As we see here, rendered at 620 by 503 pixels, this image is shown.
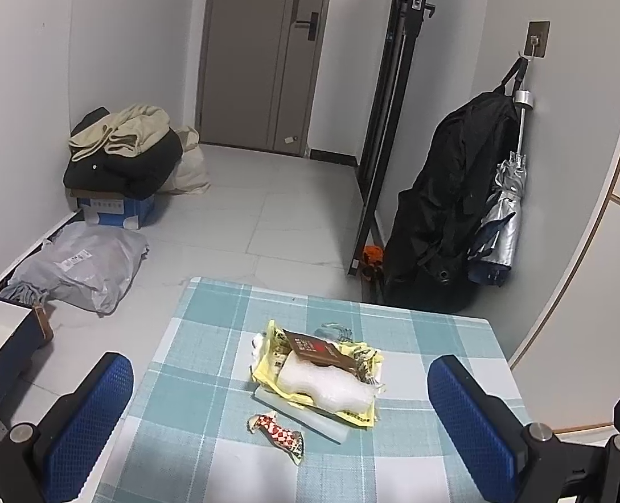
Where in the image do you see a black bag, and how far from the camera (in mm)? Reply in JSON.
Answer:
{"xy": [444, 191], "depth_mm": 558}

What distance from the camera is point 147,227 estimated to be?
1355mm

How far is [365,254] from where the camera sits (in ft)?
4.323

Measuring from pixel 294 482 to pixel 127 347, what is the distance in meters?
0.747

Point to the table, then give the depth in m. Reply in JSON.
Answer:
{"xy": [421, 441], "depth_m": 0.306}

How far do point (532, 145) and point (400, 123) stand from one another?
90.6 cm

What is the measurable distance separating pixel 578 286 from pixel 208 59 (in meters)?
2.587

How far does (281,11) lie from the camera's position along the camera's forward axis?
203.7 cm

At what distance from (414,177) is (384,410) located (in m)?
0.960

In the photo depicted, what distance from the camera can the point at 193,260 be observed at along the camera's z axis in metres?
1.232

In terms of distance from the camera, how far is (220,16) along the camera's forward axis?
205.2 centimetres

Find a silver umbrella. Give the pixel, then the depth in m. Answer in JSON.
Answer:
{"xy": [504, 208], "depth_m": 0.503}

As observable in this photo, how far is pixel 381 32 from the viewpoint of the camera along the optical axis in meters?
2.070

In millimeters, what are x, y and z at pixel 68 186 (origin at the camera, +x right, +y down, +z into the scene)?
(-881, -247, 1050)

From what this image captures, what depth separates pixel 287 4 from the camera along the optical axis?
200.8 centimetres

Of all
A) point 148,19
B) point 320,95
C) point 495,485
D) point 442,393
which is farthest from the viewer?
point 320,95

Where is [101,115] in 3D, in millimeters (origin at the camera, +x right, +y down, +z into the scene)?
(-872, -592, 1221)

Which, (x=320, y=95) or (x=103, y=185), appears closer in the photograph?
(x=103, y=185)

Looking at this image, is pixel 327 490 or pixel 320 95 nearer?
pixel 327 490

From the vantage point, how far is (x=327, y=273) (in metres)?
1.320

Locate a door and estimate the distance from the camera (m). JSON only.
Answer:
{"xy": [267, 26], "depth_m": 2.101}
